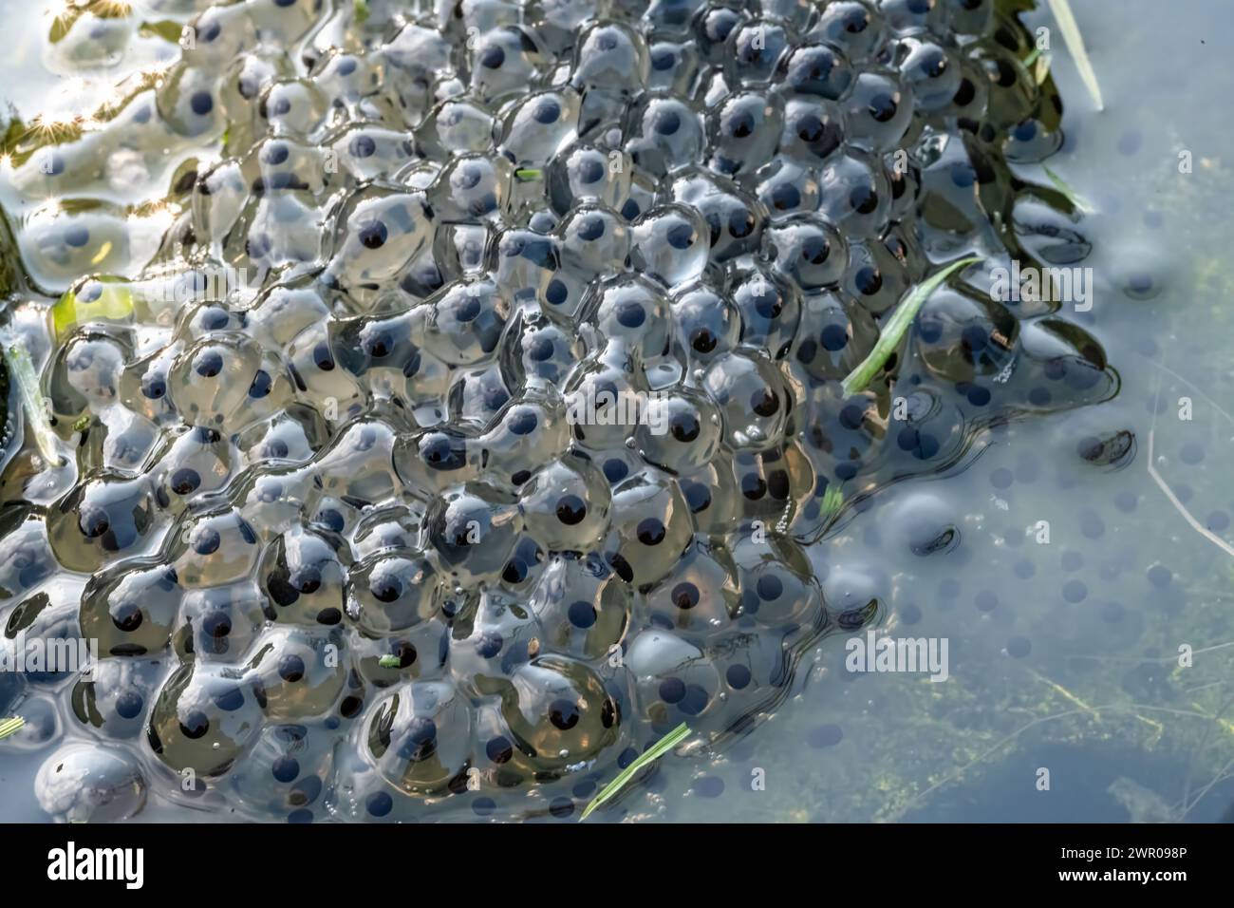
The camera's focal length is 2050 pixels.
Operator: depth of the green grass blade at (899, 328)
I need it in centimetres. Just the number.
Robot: 38.4
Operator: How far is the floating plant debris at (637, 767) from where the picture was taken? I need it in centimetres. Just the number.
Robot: 35.5
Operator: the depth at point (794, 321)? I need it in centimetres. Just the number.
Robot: 37.9
